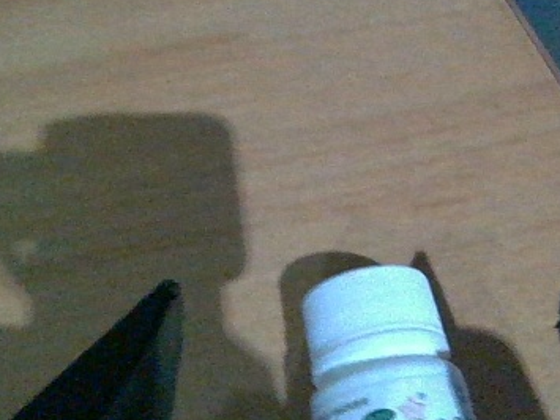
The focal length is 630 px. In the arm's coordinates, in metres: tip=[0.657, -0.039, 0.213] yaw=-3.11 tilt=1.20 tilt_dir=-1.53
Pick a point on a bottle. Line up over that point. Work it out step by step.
Bottle: at (387, 411)
Spot straight below the gripper: (357, 360)
Error right in the picture ≈ 0.005 m
Error up in the picture ≈ -0.009 m
Picture right, in the arm's axes = (cos(yaw), sin(yaw)) = (cos(-3.11), sin(-3.11)) = (-1.000, -0.032)
Picture up, in the arm's axes = (-sin(yaw), cos(yaw)) = (0.032, -1.000)
Move = error right × picture right + error up × picture up = 0.005 × (-1.000, -0.032) + (-0.009) × (0.032, -1.000) = (-0.005, 0.009) m
Goal = tip + move = (0.657, -0.039) + (-0.005, 0.009) = (0.652, -0.030) m
Distance to move = √((-0.005)² + 0.009²) = 0.010 m
Already lined up (within 0.02 m)? 0.010 < 0.02, so yes
